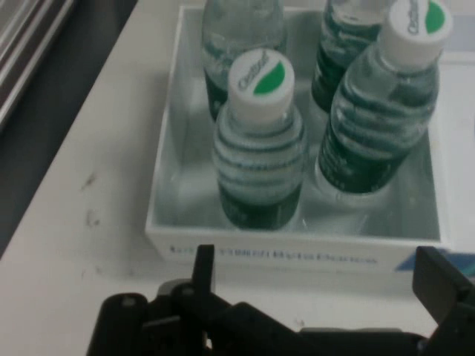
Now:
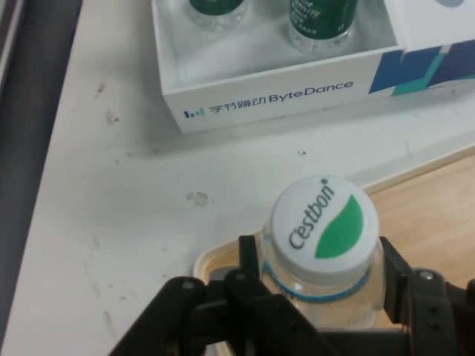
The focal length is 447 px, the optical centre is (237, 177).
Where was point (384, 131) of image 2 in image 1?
[403, 318]
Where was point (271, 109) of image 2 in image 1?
[274, 262]
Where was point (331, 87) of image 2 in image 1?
[349, 258]
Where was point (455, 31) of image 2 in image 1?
out of view
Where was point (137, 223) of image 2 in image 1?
out of view
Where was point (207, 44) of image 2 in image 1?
hidden
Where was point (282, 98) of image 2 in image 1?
[289, 256]
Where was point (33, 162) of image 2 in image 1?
[22, 209]
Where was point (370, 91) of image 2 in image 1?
[397, 269]
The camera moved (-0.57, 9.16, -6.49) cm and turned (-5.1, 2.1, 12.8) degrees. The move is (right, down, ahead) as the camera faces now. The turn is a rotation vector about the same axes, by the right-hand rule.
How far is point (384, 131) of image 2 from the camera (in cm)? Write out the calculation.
In image 1: (403, 318)
Lens distortion: small
Corrected for the turn = (403, 318) rotated by (5.1, -2.1, -12.8) degrees = (403, 237)
Disparity in y = 237 - 131 = 106 px
Pixels from centre = 237 - 177 = 60 px
Depth = (focal length * move down - pixels from centre * move ahead) / disparity = (447 * 9.16 - 60 * (-6.49)) / 106 = (4094.52 - (-389.4)) / 106 = 4483.92 / 106 = 42.3 cm
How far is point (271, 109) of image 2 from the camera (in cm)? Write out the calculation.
In image 1: (274, 262)
Lens distortion: small
Corrected for the turn = (274, 262) rotated by (5.1, -2.1, -12.8) degrees = (271, 213)
Disparity in y = 213 - 109 = 104 px
Pixels from centre = 213 - 177 = 36 px
Depth = (focal length * move down - pixels from centre * move ahead) / disparity = (447 * 9.16 - 36 * (-6.49)) / 104 = (4094.52 - (-233.64)) / 104 = 4328.16 / 104 = 41.6 cm
